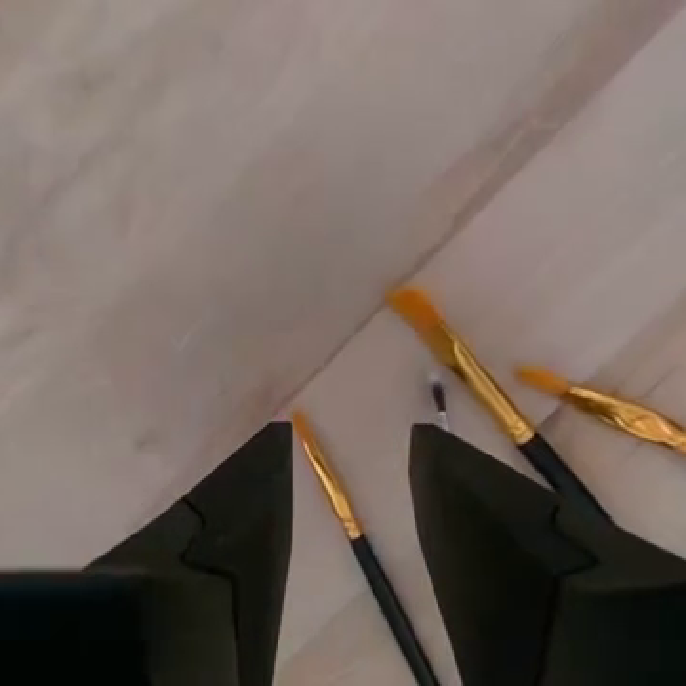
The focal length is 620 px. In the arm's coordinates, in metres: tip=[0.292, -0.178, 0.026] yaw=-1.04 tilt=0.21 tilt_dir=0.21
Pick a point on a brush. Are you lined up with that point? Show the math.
Brush: pixel (355, 528)
Where the gripper would land: (334, 413)
Offset right in the image ≈ 0.005 m
Offset up in the image ≈ -0.029 m
Image right, in the arm's axes = (cos(yaw), sin(yaw)) = (cos(-1.04), sin(-1.04)) = (0.506, -0.862)
Image up, in the arm's axes = (-sin(yaw), cos(yaw)) = (0.862, 0.506)
Move = offset right · image right + offset up · image up = 0.005 · (0.506, -0.862) + (-0.029) · (0.862, 0.506) = (-0.022, -0.019) m
Goal = tip + move = (0.292, -0.178) + (-0.022, -0.019) = (0.270, -0.197) m
Length of the move = √((-0.022)² + (-0.019)²) = 0.029 m
Lined up (within 0.02 m)? 0.029 ≥ 0.02, so no
